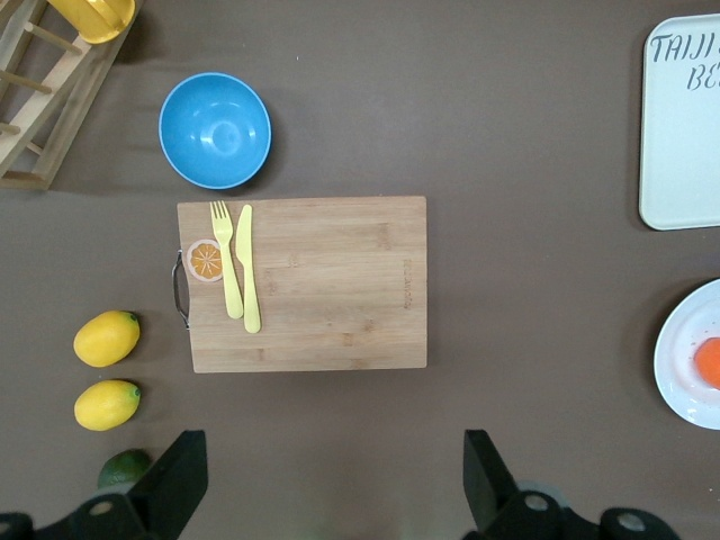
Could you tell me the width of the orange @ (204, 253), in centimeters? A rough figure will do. Around 5 centimeters.
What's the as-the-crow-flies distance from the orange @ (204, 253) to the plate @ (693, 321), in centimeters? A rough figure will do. Around 68 centimeters.
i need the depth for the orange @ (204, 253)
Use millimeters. Around 579 millimeters.
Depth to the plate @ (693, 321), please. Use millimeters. Around 609 millimeters.
